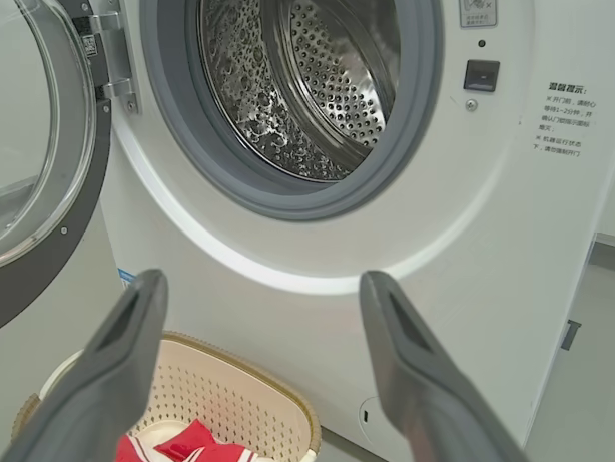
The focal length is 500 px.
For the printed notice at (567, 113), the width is 3.0 centimeters.
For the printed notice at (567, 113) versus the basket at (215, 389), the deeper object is the basket.
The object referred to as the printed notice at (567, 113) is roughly 4.4 centimeters long.
